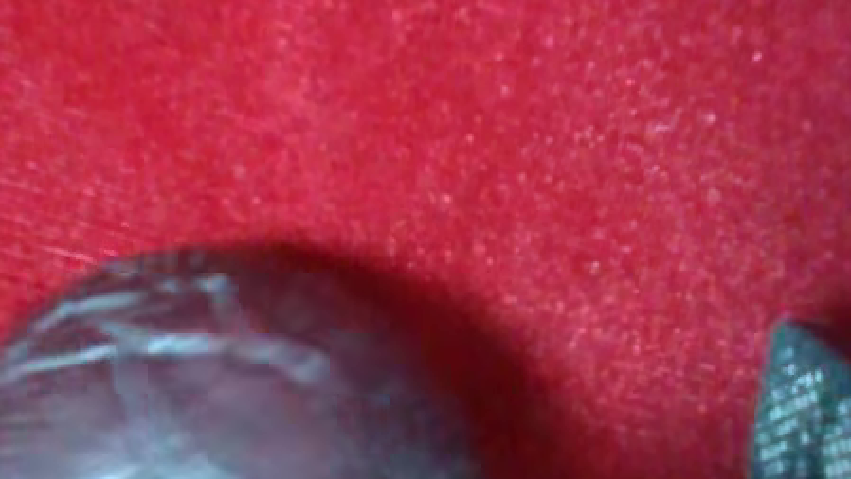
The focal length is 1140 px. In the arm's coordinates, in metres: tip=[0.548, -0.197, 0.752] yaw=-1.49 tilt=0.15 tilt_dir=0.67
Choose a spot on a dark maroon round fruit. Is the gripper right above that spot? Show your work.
Dark maroon round fruit: at (207, 413)
Where the gripper would land: (309, 420)
Gap right in the image ≈ -0.009 m
Gap up in the image ≈ 0.008 m
Image right, in the arm's axes = (cos(yaw), sin(yaw)) = (cos(-1.49), sin(-1.49)) = (0.081, -0.997)
Image up, in the arm's axes = (-sin(yaw), cos(yaw)) = (0.997, 0.081)
Move = gap right × image right + gap up × image up = -0.009 × (0.081, -0.997) + 0.008 × (0.997, 0.081) = (0.007, 0.010) m
New position = tip + move = (0.548, -0.197) + (0.007, 0.010) = (0.555, -0.187) m
Length of the move = √(0.007² + 0.010²) = 0.012 m
Lined up (within 0.02 m)? 0.012 < 0.02, so yes
